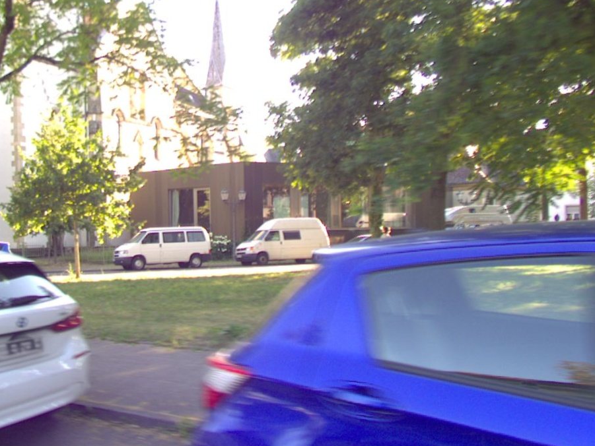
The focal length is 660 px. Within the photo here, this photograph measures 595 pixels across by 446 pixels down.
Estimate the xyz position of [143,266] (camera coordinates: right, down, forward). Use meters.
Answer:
(-7.17, 1.97, 30.12)

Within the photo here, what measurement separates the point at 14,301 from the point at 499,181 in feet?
176

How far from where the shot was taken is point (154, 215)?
135ft

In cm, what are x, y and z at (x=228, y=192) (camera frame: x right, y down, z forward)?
(-412, -176, 3885)

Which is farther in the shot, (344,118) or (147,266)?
(147,266)

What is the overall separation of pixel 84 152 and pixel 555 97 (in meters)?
14.7

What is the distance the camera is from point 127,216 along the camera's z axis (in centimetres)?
2239

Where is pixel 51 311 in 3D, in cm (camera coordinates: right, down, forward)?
(-169, 60, 430)

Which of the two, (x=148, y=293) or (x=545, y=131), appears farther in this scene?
(x=148, y=293)

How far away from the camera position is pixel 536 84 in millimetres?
8494

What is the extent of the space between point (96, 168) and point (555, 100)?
14.2 m

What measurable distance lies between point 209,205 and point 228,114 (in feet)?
109

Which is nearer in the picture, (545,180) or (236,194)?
(545,180)

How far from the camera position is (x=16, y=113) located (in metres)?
37.0

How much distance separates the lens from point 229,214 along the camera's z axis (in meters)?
38.8

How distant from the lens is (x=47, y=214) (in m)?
21.3

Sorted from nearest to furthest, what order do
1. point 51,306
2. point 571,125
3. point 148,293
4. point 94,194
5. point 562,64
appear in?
point 51,306 < point 562,64 < point 148,293 < point 571,125 < point 94,194

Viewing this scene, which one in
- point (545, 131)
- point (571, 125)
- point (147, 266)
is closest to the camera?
point (545, 131)

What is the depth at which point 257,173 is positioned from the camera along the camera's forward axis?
39.0 m

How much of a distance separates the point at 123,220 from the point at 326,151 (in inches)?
289

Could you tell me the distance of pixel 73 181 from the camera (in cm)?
2263

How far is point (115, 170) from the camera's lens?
2257 cm

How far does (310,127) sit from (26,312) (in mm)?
16489
